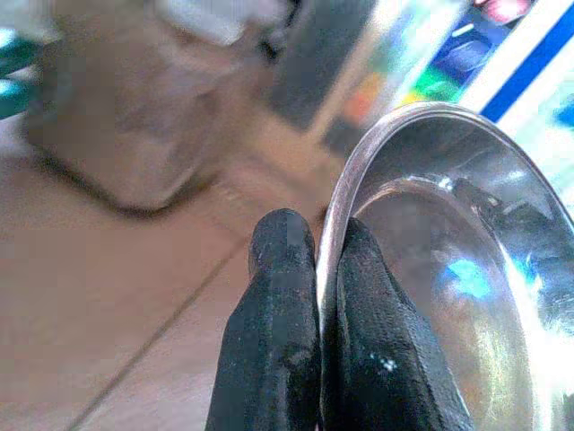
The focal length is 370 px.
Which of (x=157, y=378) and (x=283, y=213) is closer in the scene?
(x=283, y=213)

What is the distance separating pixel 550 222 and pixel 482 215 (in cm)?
2.9

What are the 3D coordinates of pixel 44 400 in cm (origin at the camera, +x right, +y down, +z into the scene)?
(-9.0, 6.7, 13.1)

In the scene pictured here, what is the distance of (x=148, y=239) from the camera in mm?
214

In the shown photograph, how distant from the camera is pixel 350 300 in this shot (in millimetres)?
65

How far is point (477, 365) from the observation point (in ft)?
0.526

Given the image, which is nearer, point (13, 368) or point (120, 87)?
point (13, 368)

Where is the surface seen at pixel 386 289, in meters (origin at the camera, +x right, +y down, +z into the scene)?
(0.017, 0.013, 0.065)

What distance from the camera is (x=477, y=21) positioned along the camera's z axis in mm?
234

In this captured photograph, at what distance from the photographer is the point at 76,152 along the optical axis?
0.195 metres

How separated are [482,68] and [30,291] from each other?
29.3 centimetres

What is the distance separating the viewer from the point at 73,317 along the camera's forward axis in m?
0.158

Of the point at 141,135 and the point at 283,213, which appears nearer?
the point at 283,213

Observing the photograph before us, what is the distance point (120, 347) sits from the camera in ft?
0.520

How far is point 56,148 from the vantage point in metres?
0.197

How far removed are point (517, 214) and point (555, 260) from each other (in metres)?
0.028

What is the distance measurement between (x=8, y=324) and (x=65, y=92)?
0.363ft
